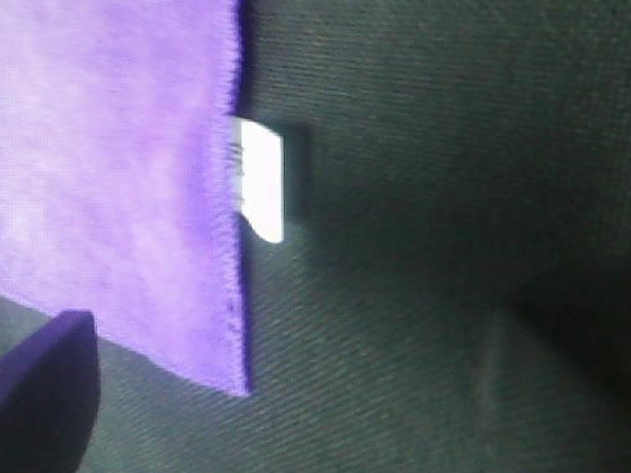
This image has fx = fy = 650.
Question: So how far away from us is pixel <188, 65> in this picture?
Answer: 14.4 centimetres

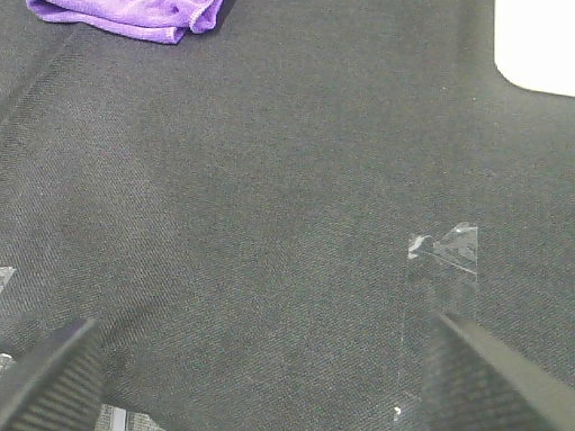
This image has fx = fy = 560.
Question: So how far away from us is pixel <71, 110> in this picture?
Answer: 43.8 centimetres

